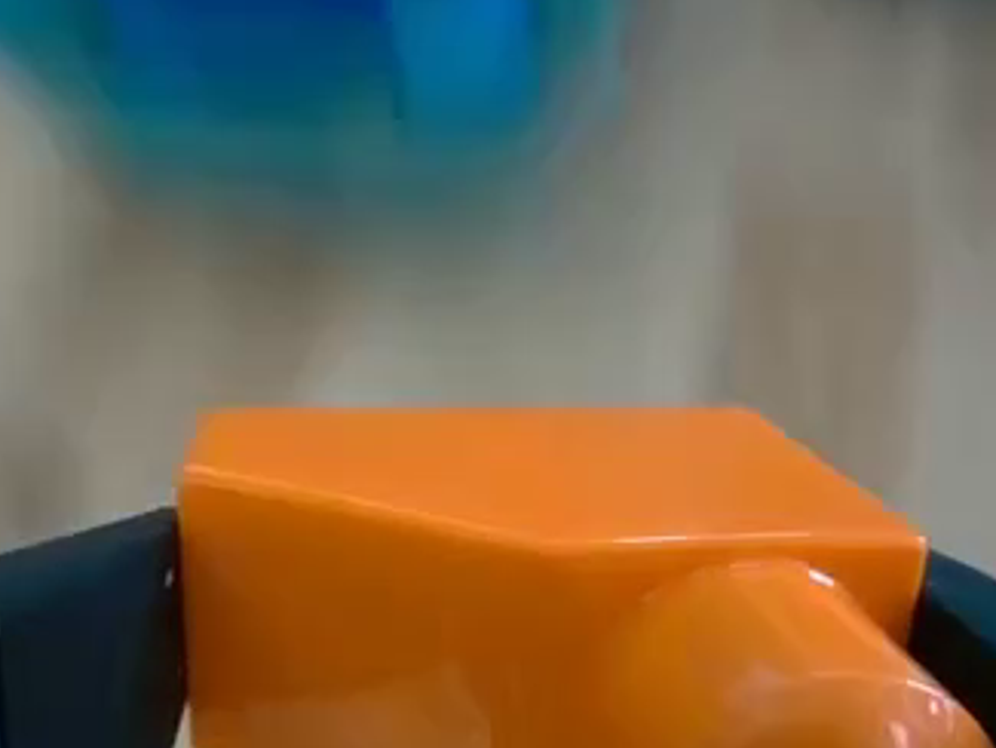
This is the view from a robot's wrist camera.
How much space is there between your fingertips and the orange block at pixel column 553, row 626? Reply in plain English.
Around 1.2 inches, I'd say.
